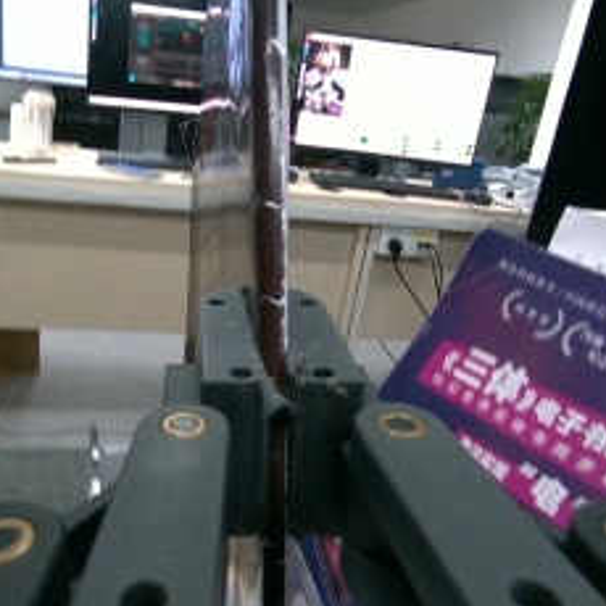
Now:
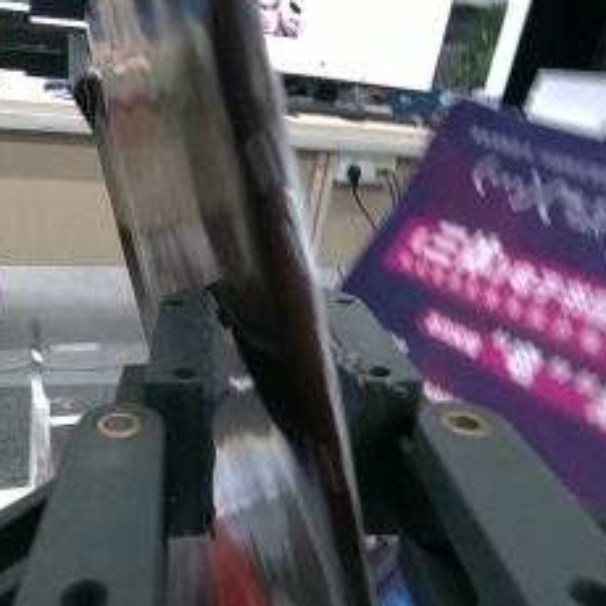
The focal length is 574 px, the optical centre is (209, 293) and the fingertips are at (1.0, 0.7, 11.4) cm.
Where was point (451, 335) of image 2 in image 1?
[480, 457]
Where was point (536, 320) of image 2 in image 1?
[559, 449]
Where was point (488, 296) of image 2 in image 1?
[514, 422]
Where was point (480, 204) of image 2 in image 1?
[507, 331]
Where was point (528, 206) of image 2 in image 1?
[552, 341]
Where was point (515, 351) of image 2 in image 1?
[540, 480]
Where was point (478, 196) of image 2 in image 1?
[504, 322]
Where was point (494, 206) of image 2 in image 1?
[518, 333]
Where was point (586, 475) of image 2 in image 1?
out of view
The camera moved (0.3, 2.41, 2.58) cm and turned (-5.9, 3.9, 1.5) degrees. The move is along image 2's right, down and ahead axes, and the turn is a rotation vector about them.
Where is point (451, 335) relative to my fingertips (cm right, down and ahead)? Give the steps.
Same point in image 1: (480, 457)
Lens distortion: small
With the camera's turn undone = (480, 457) rotated by (5.9, -3.9, -1.5) degrees = (431, 385)
Disparity in y = 385 - 335 = 50 px
Pixels from centre = 385 - 293 = 92 px
Depth = (focal length × move down - pixels from centre × move ahead) / disparity = (574 × 2.41 - 92 × 2.58) / 50 = (1383.34 - 237.36) / 50 = 1145.98 / 50 = 22.9 cm
Right of the camera = (x - centre x) × depth / focal length = (451 - 209) × 22.9 / 574 = 9.7 cm
Down from the camera = (y - centre y) × depth / focal length = (335 - 293) × 22.9 / 574 = 1.7 cm
Offset = (right, down, depth) - fingertips = (9.7, 1.7, 22.9) - (1.0, 0.7, 11.4) = (8.7, 1.0, 11.5) cm
Between the fingers? no
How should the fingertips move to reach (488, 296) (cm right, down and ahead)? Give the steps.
Same point in image 1: (514, 422)
Lens distortion: small
With the camera's turn undone = (514, 422) rotated by (5.9, -3.9, -1.5) degrees = (463, 351)
Disparity in y = 351 - 296 = 55 px
Pixels from centre = 351 - 293 = 58 px
Depth = (focal length × move down - pixels from centre × move ahead) / disparity = (574 × 2.41 - 58 × 2.58) / 55 = (1383.34 - 149.64) / 55 = 1233.7 / 55 = 22.4 cm
Right of the camera = (x - centre x) × depth / focal length = (488 - 209) × 22.4 / 574 = 10.9 cm
Down from the camera = (y - centre y) × depth / focal length = (296 - 293) × 22.4 / 574 = 0.1 cm
Offset = (right, down, depth) - fingertips = (10.9, 0.1, 22.4) - (1.0, 0.7, 11.4) = (9.9, -0.6, 11.0) cm
Between the fingers? no
